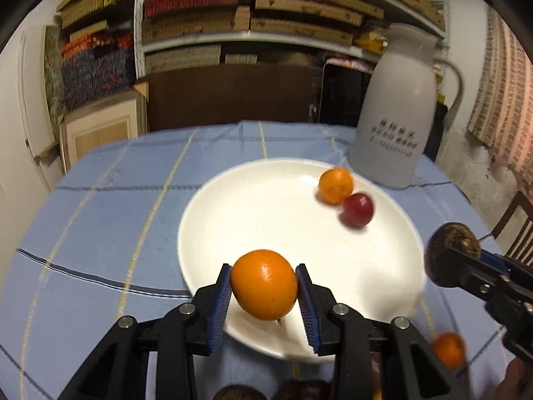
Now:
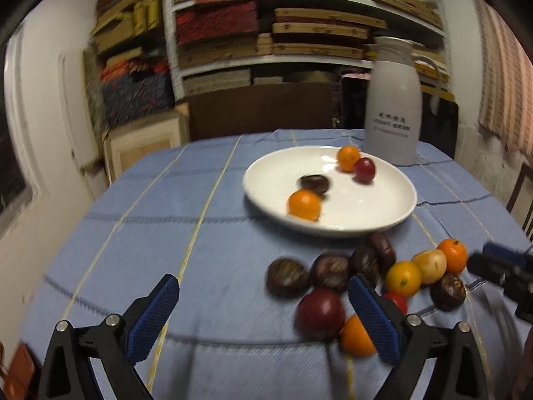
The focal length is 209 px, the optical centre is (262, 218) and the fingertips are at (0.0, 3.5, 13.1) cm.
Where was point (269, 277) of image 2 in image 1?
out of view
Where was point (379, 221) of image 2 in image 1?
[372, 306]
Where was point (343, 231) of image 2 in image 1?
[317, 358]
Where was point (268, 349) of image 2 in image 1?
out of view
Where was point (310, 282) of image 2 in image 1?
out of view
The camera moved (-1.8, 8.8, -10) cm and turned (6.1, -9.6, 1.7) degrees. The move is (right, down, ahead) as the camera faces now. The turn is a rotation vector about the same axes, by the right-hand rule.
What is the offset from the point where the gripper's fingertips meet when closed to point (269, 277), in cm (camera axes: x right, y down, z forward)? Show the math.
Match in image 1: out of view, so can't triangulate
Estimated depth ~ 17.5 cm
Right of the camera ~ 0.5 cm
Down from the camera ~ 5.1 cm
From the fingertips = (right, down, depth) - fingertips = (0.5, 5.1, 17.5) - (0.0, 3.5, 13.1) = (0.5, 1.6, 4.4) cm
Between the fingers? no
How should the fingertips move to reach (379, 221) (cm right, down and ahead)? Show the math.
Match in image 1: (372, 306)
Lens distortion: too large to triangulate
Estimated depth ~ 23.6 cm
Right of the camera ~ 14.9 cm
Down from the camera ~ 0.4 cm
From the fingertips = (right, down, depth) - fingertips = (14.9, 0.4, 23.6) - (0.0, 3.5, 13.1) = (14.9, -3.1, 10.5) cm
Between the fingers? no
